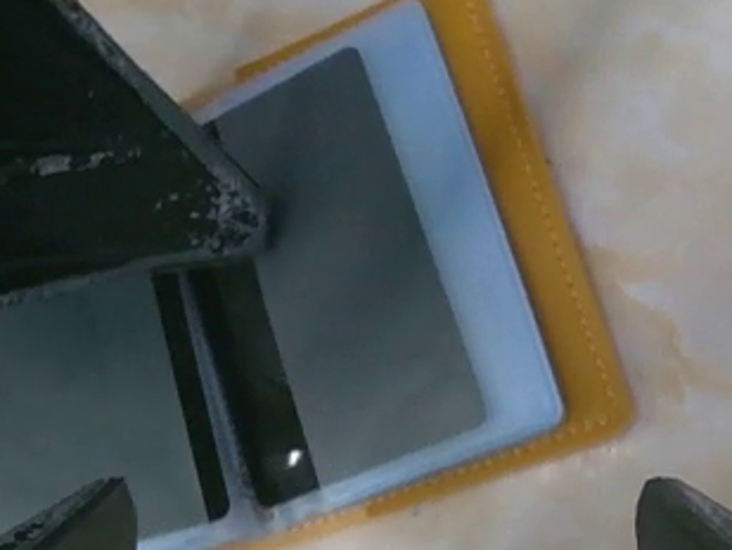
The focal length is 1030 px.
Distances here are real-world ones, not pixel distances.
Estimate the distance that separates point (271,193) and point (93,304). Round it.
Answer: Roughly 2 in
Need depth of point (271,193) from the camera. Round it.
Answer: Roughly 9 in
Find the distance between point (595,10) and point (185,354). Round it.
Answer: Roughly 4 in
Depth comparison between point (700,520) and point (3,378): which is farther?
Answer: Point (3,378)
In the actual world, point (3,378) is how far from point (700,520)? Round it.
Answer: Roughly 6 in
